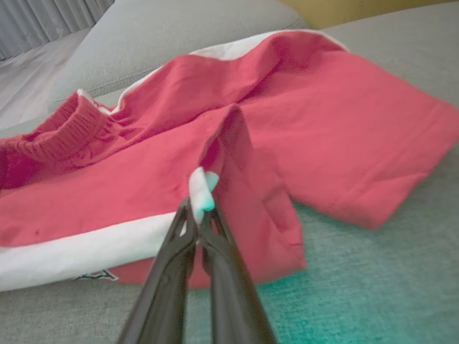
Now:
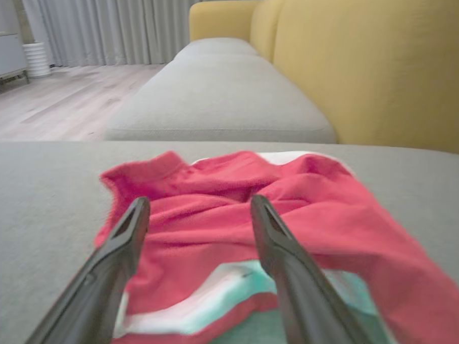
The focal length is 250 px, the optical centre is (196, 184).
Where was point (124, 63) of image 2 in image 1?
[68, 33]
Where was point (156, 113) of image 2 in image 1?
[97, 66]
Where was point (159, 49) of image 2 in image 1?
[99, 4]
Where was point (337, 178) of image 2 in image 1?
[321, 58]
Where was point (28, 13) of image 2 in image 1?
out of view
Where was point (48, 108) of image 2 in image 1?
[4, 107]
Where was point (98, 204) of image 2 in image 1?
hidden
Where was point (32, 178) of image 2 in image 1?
out of view
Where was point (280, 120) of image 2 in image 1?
[242, 27]
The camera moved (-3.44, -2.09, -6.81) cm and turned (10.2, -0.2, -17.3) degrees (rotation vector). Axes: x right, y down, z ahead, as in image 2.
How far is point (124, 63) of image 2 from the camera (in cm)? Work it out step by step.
Same point in image 1: (68, 33)
Lens distortion: small
Without the rotation = (68, 33) rotated by (-10.2, 0.2, 17.3) degrees = (121, 61)
Shift in x = 121 - 124 = -3 px, too small to triangulate
Depth: about 338.9 cm
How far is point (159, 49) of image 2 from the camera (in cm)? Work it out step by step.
Same point in image 1: (99, 4)
Lens distortion: too large to triangulate
Depth: about 327.5 cm
